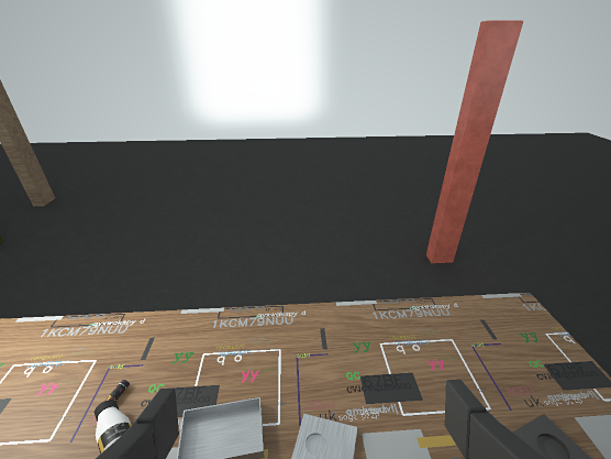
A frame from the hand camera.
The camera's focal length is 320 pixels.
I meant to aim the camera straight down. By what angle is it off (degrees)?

60

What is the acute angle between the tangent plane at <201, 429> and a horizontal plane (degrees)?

0

